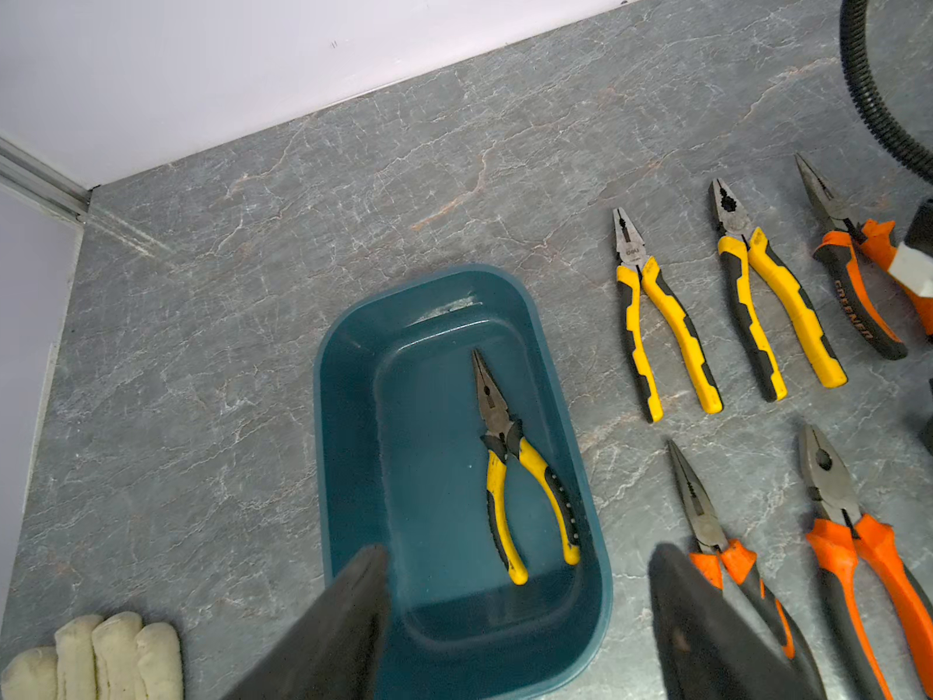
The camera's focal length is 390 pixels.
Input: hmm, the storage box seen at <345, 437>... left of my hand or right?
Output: left
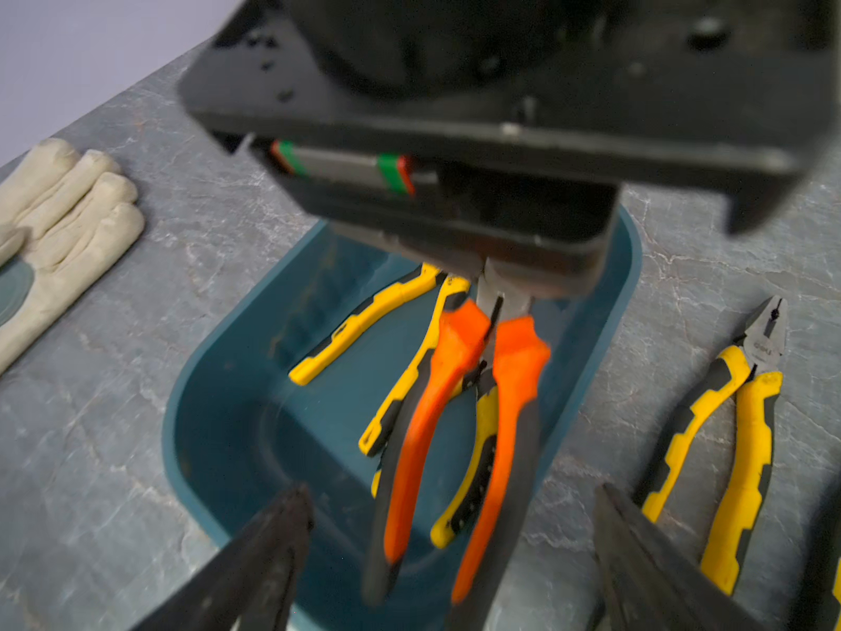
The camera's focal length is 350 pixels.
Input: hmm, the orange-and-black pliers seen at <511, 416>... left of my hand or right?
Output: right
